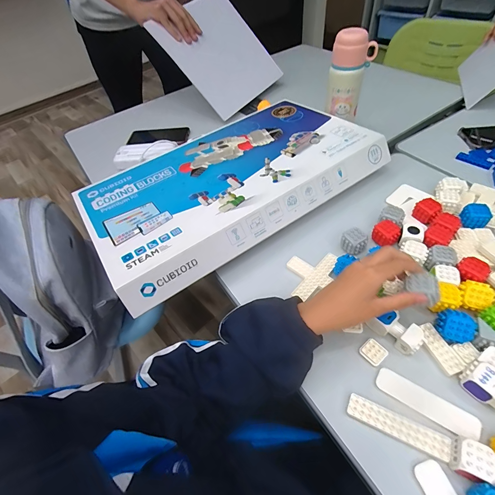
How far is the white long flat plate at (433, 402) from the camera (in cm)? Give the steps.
Edges: (377, 376), (480, 433)
Actual size ≈ 13.6 cm
Apparent size = √((480 - 377)² + (433 - 376)²) = 118 px
Focal length ≈ 290 px
Distance = focal length × actual size / apparent size = 290 × 13.6 / 118 = 33.4 cm
